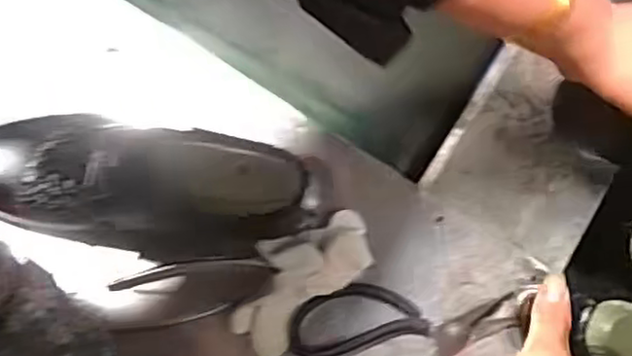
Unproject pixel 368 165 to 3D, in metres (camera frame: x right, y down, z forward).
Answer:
(0.041, -0.010, 0.534)

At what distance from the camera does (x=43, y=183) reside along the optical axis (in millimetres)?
484

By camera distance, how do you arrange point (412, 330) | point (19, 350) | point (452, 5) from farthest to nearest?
point (412, 330)
point (19, 350)
point (452, 5)

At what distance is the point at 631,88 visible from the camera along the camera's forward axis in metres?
0.401

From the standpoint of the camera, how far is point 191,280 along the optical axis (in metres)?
0.508

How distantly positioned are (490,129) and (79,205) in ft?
1.063

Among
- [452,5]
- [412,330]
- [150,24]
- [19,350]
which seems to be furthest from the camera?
[150,24]

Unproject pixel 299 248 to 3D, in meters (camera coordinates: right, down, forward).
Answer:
(-0.012, 0.053, 0.507)

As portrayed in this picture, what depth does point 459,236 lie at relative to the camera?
20.68 inches

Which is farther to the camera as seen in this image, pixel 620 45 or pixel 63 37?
pixel 63 37

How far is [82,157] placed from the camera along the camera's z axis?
0.475 m

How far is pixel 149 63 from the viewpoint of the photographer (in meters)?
0.563

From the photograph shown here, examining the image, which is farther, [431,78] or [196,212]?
[431,78]

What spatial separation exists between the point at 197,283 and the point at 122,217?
7.5cm

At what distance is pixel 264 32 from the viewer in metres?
0.570

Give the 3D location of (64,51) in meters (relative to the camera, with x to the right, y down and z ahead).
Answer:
(-0.211, -0.107, 0.577)

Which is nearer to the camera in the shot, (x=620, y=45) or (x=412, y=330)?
(x=620, y=45)

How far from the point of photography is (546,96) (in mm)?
555

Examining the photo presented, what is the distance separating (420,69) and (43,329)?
346 millimetres

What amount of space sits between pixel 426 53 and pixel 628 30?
0.644 ft

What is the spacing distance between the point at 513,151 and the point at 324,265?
18.4 cm

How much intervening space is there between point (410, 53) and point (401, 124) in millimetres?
58

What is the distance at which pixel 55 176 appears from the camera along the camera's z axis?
0.481 metres
